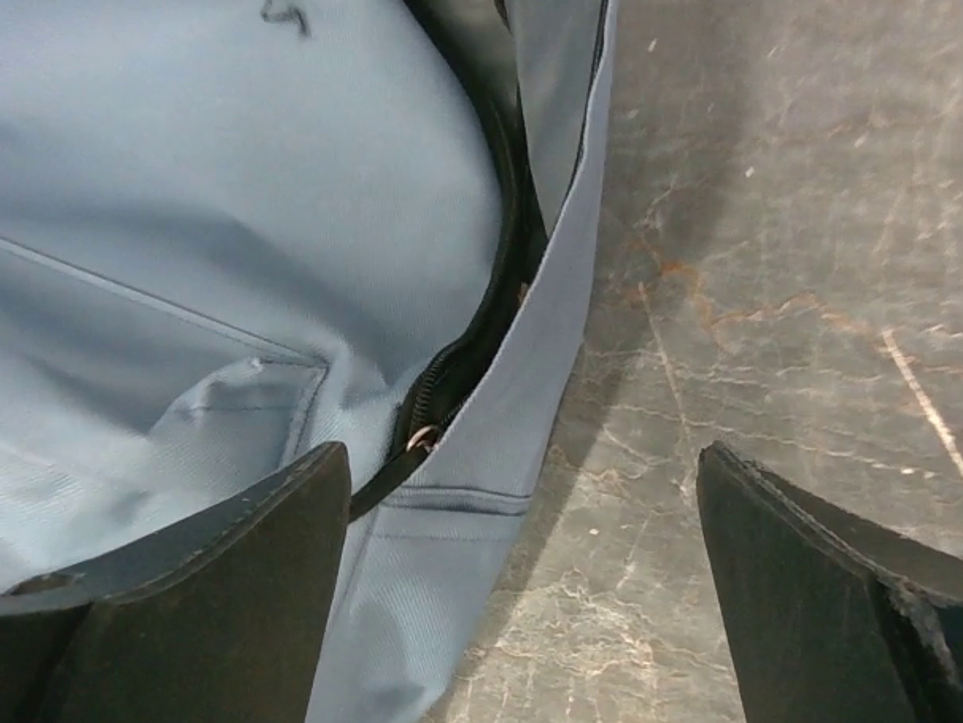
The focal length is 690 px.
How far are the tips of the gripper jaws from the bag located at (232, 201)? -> 166 mm
